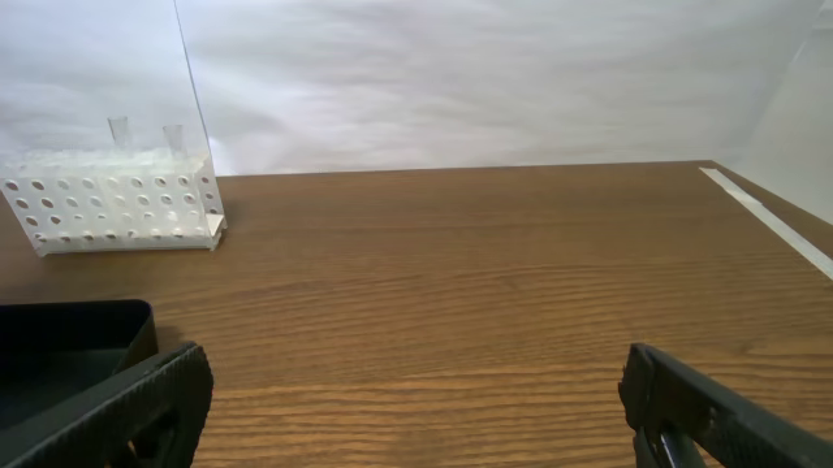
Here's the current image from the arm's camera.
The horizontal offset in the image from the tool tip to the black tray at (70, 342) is 268 millimeters to the left.
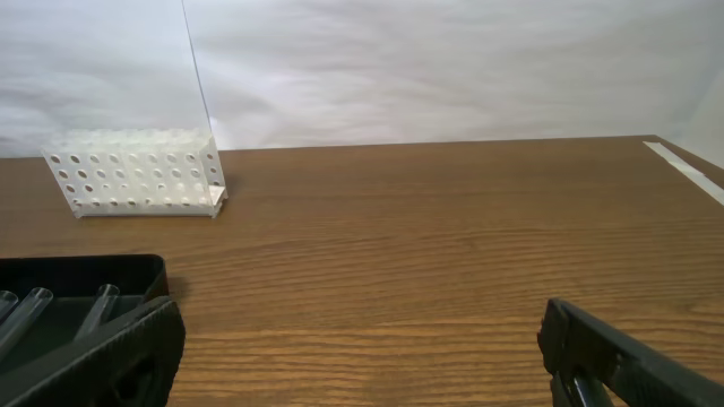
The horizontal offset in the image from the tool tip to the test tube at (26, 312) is 290 millimeters to the left.
